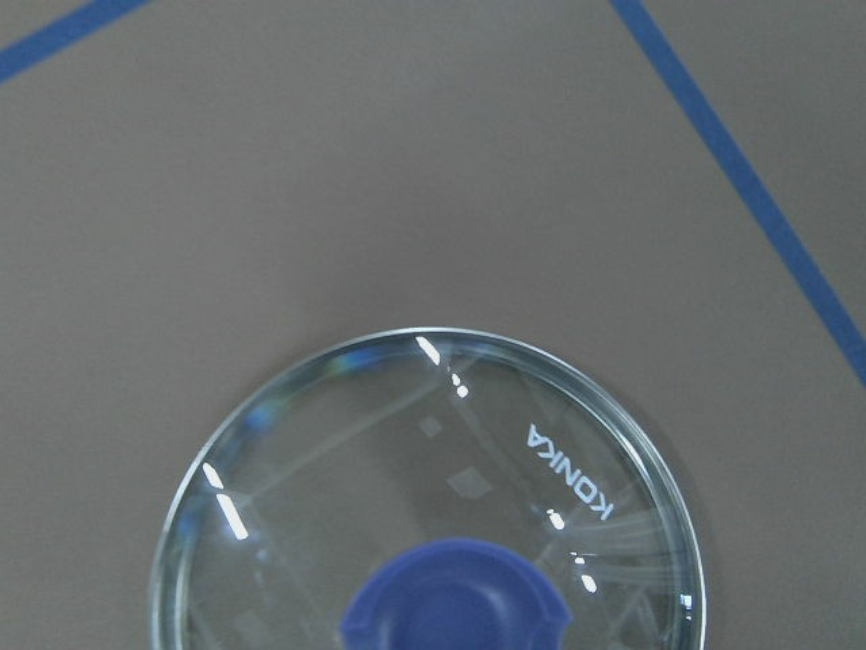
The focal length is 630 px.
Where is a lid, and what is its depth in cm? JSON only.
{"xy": [425, 488], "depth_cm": 20.9}
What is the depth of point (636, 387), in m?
0.220
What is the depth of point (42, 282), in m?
0.208
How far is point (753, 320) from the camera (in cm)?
22.6
